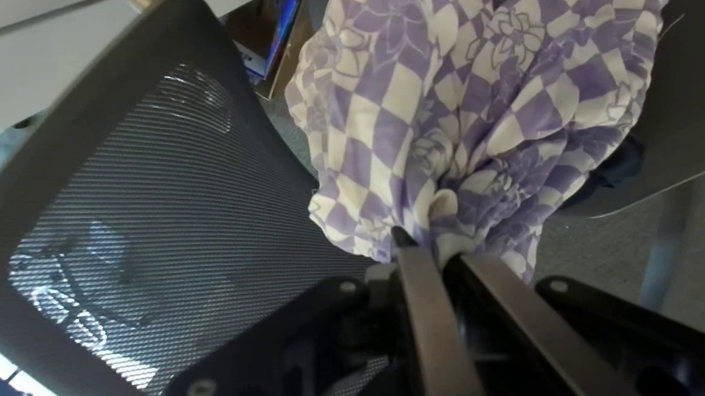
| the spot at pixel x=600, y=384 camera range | 7.7 cm |
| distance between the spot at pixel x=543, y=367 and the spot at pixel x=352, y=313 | 4.7 cm |
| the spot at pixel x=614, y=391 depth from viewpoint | 7.5 cm |
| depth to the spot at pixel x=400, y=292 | 11.6 cm |
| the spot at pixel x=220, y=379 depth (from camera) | 8.4 cm |
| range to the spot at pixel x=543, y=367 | 8.6 cm |
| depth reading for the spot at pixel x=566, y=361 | 8.5 cm |
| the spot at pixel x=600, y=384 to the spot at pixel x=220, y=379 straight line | 6.7 cm |
